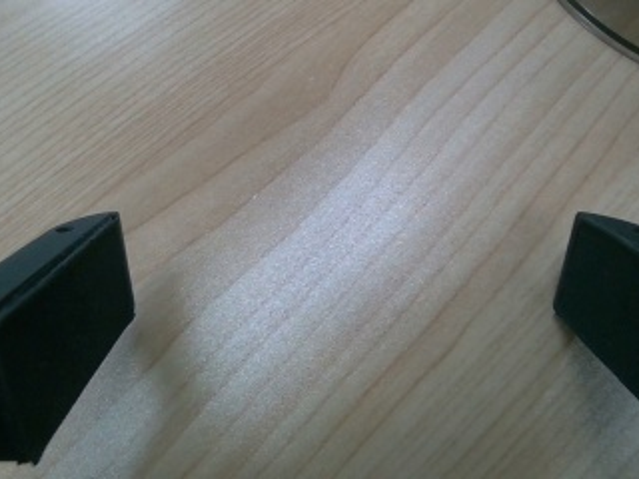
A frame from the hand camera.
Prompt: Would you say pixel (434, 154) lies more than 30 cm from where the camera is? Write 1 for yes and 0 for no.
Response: 0

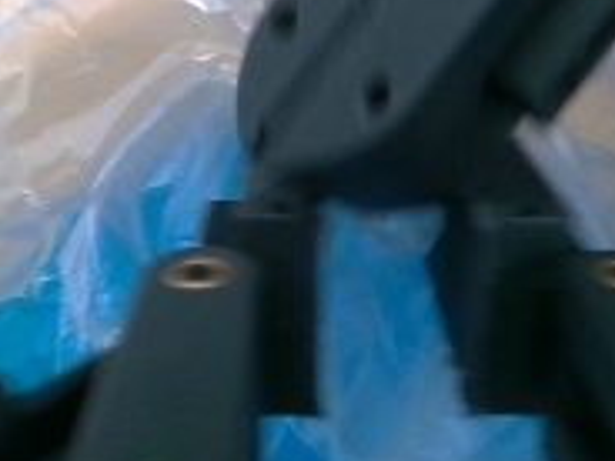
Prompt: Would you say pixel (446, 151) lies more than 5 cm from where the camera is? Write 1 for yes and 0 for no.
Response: 1

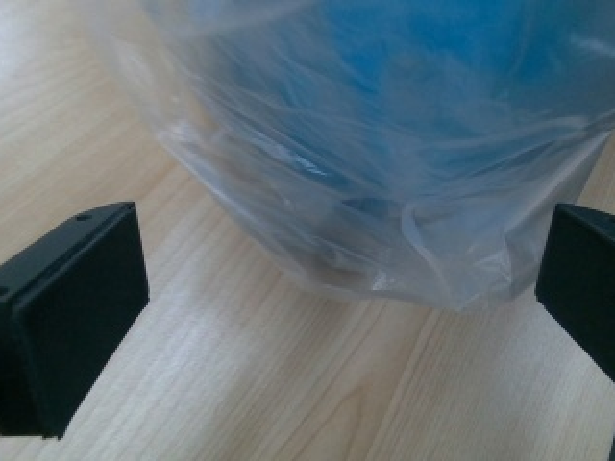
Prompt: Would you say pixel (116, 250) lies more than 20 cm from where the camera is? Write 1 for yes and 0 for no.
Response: 0

